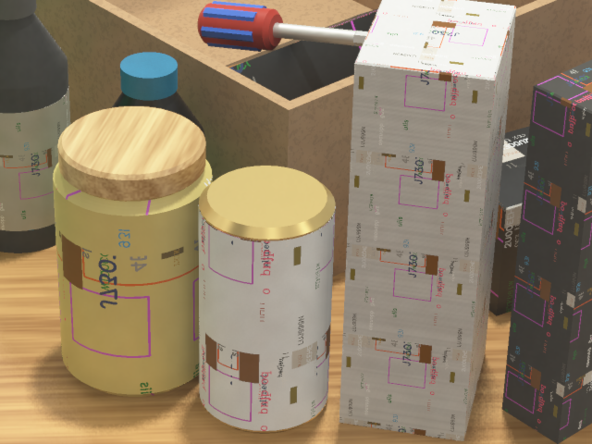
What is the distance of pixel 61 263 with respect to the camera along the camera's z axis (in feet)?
3.193

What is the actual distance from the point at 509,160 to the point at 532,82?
0.311 ft

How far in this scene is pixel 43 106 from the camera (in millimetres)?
1068

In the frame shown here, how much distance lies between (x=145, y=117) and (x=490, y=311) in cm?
23.0

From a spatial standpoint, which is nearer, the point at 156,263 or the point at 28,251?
the point at 156,263

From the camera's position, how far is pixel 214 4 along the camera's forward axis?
48.39 inches

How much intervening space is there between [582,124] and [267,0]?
551mm

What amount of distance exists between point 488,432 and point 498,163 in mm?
138

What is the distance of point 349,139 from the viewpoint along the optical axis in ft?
3.466

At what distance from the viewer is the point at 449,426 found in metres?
0.968

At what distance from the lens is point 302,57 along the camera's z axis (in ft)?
3.985

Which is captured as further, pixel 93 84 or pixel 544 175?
pixel 93 84

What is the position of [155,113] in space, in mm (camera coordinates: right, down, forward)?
(-71, -55, 979)

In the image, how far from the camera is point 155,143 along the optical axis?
953mm

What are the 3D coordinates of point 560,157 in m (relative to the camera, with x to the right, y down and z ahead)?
(0.122, -0.030, 0.899)

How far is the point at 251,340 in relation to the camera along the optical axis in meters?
0.940

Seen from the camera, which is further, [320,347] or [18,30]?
[18,30]
